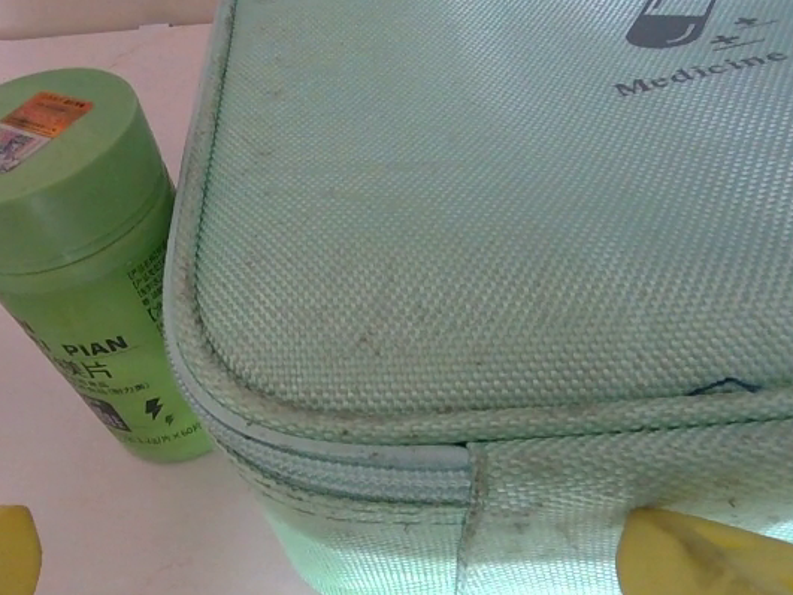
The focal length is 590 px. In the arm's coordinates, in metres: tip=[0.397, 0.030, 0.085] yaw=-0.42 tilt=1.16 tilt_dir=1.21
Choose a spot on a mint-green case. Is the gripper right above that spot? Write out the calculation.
Mint-green case: pixel (487, 224)
Where the gripper would land: (330, 544)
Offset right in the picture ≈ 0.032 m
Offset up in the picture ≈ 0.047 m
Picture right, in the arm's axes = (cos(yaw), sin(yaw)) = (cos(-0.42), sin(-0.42)) = (0.913, -0.408)
Picture up, in the arm's axes = (-sin(yaw), cos(yaw)) = (0.408, 0.913)
Move = offset right * picture right + offset up * picture up = 0.032 * (0.913, -0.408) + 0.047 * (0.408, 0.913) = (0.048, 0.030) m
Target = tip + move = (0.397, 0.030) + (0.048, 0.030) = (0.445, 0.060) m
Length of the move = sqrt(0.048^2 + 0.030^2) = 0.057 m
Lined up (within 0.02 m)? 0.057 >= 0.02, so no
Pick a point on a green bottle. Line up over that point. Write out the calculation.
Green bottle: pixel (69, 239)
Where the gripper would land: (330, 544)
Offset right in the picture ≈ -0.049 m
Offset up in the picture ≈ 0.054 m
Picture right, in the arm's axes = (cos(yaw), sin(yaw)) = (cos(-0.42), sin(-0.42)) = (0.913, -0.408)
Picture up, in the arm's axes = (-sin(yaw), cos(yaw)) = (0.408, 0.913)
Move = offset right * picture right + offset up * picture up = -0.049 * (0.913, -0.408) + 0.054 * (0.408, 0.913) = (-0.023, 0.069) m
Target = tip + move = (0.397, 0.030) + (-0.023, 0.069) = (0.374, 0.099) m
Length of the move = sqrt((-0.023)^2 + 0.069^2) = 0.073 m
Already lined up (within 0.02 m)? 0.073 >= 0.02, so no
